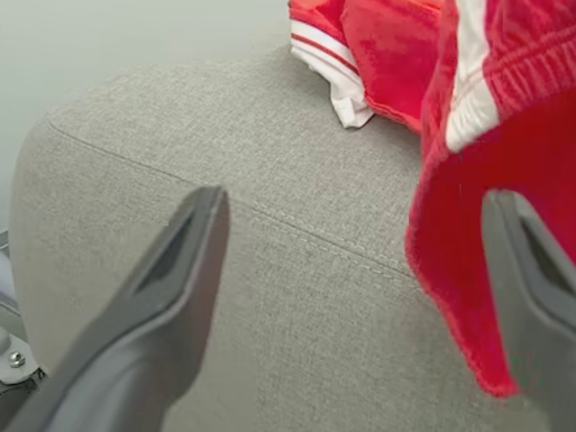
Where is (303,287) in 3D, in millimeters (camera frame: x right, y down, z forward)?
(9, 38, 345)

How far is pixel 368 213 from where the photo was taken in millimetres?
346

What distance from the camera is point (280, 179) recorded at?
0.375 meters

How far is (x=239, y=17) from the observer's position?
1.006 meters

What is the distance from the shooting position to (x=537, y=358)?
8.2 cm

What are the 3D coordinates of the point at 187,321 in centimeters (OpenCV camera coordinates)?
(-1.3, 1.4, 8.7)

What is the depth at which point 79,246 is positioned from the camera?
1.433 feet

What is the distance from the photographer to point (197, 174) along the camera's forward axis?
0.395m

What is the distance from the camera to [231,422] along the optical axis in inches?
15.81

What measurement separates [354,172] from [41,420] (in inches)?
12.11

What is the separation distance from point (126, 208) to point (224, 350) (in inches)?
4.33

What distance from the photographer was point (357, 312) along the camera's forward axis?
33.0 cm

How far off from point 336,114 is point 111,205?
155 mm

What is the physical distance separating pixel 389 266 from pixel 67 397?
0.876ft

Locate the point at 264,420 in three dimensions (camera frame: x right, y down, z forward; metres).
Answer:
(-0.012, 0.119, 0.381)

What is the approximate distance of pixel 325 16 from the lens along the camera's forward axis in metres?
0.420
